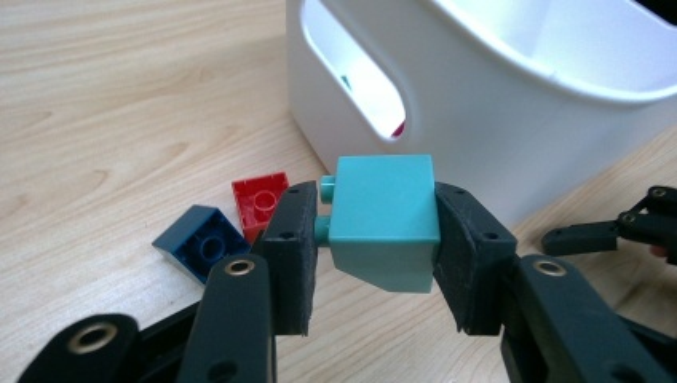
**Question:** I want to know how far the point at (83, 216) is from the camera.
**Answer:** Its depth is about 0.20m.

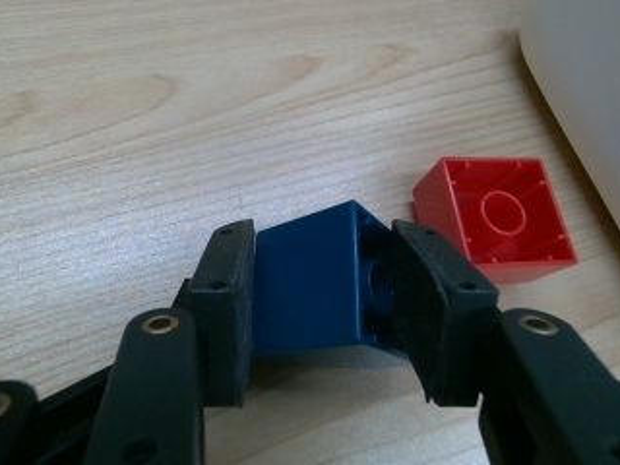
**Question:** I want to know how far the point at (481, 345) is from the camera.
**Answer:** Its depth is about 0.07m.

